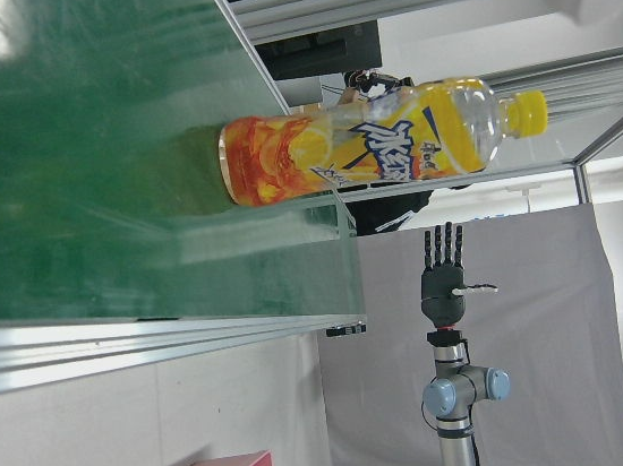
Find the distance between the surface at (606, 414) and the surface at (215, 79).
166.4 cm
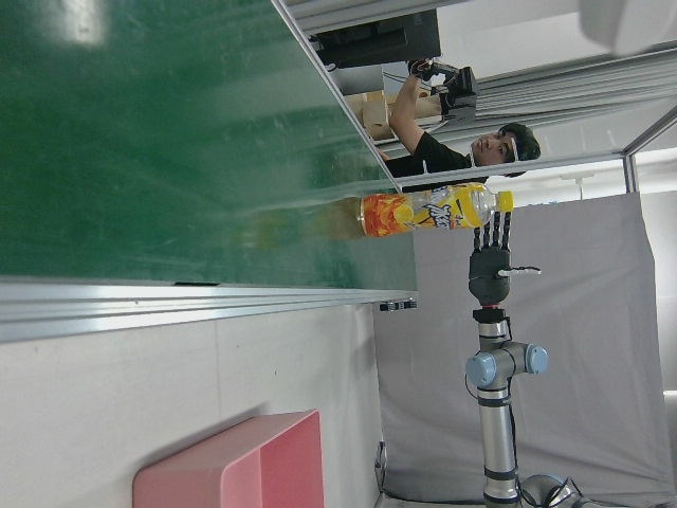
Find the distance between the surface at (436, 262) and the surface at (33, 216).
163.2 cm
